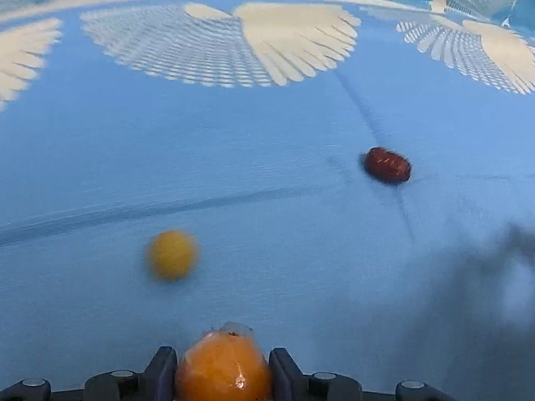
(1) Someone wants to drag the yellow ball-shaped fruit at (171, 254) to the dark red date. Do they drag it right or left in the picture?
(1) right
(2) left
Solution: 1
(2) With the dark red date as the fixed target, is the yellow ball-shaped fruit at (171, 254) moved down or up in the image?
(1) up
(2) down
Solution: 1
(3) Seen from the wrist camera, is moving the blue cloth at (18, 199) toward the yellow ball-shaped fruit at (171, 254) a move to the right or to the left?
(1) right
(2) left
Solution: 1
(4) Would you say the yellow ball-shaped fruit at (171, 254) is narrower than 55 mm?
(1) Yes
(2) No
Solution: 1
